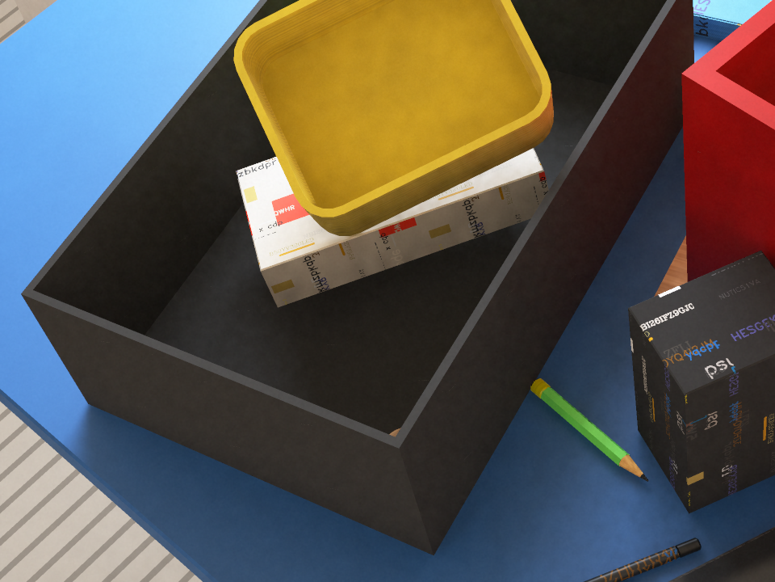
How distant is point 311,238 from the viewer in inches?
36.30

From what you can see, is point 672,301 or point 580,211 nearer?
point 672,301

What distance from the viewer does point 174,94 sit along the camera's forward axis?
1138 mm

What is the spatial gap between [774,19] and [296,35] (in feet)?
0.96

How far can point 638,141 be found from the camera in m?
0.95

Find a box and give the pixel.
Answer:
[709, 380]

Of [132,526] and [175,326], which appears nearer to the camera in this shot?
[175,326]

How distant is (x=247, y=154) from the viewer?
40.90 inches

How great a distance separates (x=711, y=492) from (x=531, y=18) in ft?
1.23

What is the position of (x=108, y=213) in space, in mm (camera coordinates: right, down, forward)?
(-172, -48, 922)

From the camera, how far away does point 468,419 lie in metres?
0.84

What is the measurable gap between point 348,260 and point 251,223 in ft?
0.22

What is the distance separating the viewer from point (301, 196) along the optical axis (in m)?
0.86

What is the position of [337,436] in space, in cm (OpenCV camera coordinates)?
(-2.7, 7.8, 80.1)

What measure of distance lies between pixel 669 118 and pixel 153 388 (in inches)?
15.17

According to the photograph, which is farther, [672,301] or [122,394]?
[122,394]

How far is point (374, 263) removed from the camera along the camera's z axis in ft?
3.06

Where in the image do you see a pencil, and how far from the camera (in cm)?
(585, 427), 88.8 cm

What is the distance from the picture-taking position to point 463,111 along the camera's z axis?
2.998 ft
